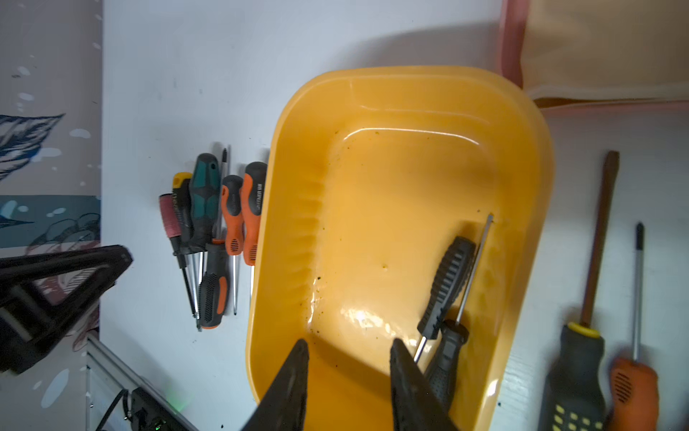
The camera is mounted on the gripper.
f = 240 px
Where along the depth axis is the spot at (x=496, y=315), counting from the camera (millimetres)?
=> 133 mm
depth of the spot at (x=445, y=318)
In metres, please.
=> 0.179 m
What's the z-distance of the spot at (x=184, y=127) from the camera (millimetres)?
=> 330 mm
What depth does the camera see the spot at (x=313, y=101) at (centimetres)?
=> 16.2 cm
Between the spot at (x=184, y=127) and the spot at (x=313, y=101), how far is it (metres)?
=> 0.262 m
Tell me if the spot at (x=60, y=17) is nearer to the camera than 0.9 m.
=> yes
